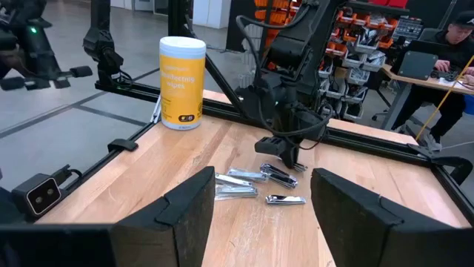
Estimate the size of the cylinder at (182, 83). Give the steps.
True size ≈ 22.3 cm
Edge pixels: (182, 36), (182, 129)
Size in the image = 129 - 36 = 93 px
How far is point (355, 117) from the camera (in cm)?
222.9
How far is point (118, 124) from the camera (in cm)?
214.0
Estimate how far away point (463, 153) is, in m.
2.52
